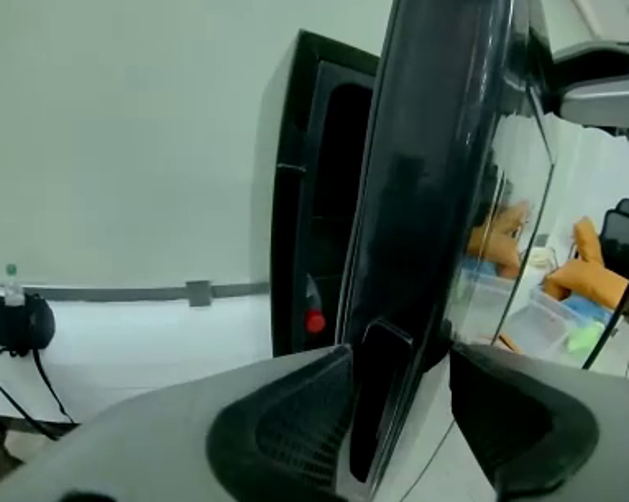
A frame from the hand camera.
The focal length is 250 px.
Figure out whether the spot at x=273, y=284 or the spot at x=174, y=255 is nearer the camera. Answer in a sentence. Between the spot at x=273, y=284 and the spot at x=174, y=255, the nearer to the camera turns out to be the spot at x=273, y=284.
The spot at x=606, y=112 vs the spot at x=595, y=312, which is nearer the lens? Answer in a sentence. From the camera's viewpoint, the closer of the spot at x=606, y=112 and the spot at x=595, y=312 is the spot at x=606, y=112.
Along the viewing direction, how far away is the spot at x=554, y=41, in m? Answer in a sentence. The camera depth at the spot at x=554, y=41 is 0.745 m.
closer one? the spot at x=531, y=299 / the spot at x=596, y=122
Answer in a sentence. Between the spot at x=531, y=299 and the spot at x=596, y=122, the one that comes first in depth is the spot at x=596, y=122.
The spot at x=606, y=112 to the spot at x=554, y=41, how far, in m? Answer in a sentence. The segment joining the spot at x=606, y=112 and the spot at x=554, y=41 has a length of 1.872 m.
